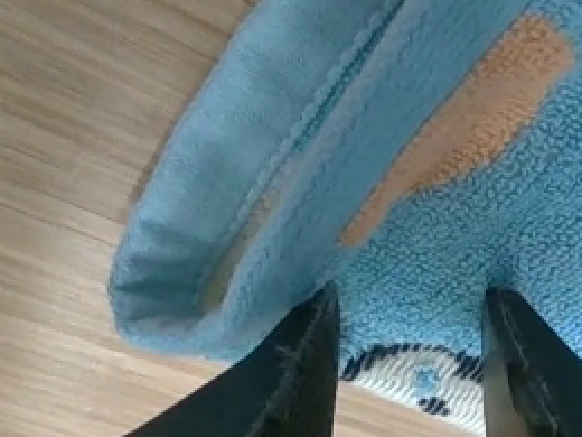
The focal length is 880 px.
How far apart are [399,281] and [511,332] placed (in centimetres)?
3.1

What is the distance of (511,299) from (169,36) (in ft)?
0.209

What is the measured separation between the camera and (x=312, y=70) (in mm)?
123

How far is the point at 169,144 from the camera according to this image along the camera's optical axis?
0.133 metres

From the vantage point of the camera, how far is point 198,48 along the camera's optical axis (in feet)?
0.401

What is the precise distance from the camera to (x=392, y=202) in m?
0.135

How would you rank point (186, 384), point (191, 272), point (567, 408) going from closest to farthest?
point (567, 408), point (191, 272), point (186, 384)

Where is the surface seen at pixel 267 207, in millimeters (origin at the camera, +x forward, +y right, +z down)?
(136, -3, -2)

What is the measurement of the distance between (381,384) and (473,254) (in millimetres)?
33

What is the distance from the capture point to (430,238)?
13.9 cm

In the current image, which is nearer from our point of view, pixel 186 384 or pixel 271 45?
pixel 271 45

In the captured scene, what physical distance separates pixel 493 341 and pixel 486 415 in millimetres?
14

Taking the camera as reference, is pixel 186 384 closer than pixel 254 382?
No

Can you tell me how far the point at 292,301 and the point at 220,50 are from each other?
0.042 metres

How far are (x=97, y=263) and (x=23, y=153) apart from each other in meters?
0.023

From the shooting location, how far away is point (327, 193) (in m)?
0.131

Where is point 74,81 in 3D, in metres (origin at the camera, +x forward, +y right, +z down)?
(0.126, -0.029, -0.019)

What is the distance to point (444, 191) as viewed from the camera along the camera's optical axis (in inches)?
5.25

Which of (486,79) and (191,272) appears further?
(191,272)

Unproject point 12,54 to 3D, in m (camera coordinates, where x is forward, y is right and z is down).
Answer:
(0.124, -0.037, -0.022)

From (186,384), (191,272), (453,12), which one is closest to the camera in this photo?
(453,12)

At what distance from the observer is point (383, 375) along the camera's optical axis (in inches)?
6.21

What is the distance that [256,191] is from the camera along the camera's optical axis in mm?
136
